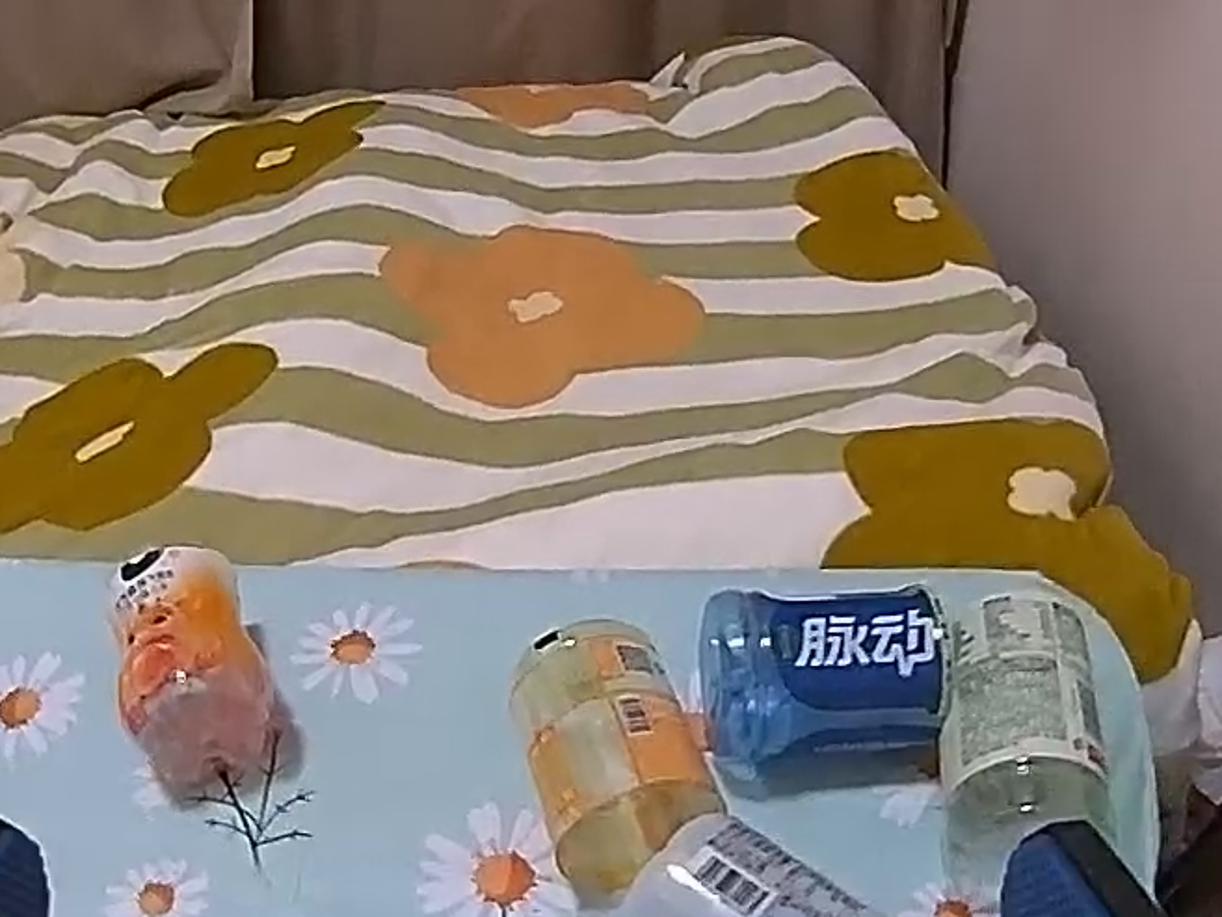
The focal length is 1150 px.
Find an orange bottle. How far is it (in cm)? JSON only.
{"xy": [192, 666], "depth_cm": 40.6}
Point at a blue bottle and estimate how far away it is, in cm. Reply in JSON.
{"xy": [821, 685], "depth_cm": 39.4}
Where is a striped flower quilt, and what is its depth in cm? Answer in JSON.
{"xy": [328, 322], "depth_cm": 96.8}
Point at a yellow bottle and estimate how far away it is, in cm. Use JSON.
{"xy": [607, 759], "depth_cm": 36.9}
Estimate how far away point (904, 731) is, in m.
0.40
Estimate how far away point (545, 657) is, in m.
0.41
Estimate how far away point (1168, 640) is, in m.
0.58
